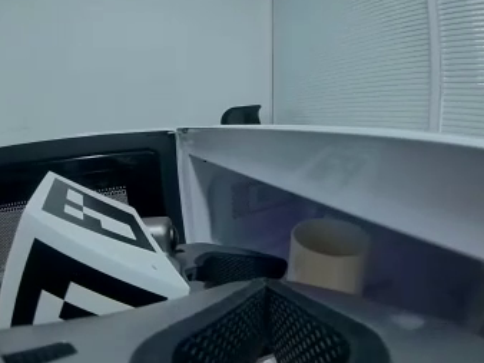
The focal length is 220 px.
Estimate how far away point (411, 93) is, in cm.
76.7
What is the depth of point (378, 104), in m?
0.91
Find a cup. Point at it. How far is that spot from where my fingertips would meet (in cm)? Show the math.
Where the fingertips would meet: at (252, 283), depth ≈ 10.7 cm
Cup: at (330, 257), depth ≈ 18.5 cm
Forward = object depth - fingertip depth = 18.5 - 10.7 = 7.8 cm
Right of the fingertips ≈ 6.4 cm
Down from the fingertips ≈ 1.6 cm
Distance = sqrt(forward^2 + right^2 + down^2) = sqrt(7.8^2 + 6.4^2 + 1.6^2) = 10.2 cm
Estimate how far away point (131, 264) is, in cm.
7.2
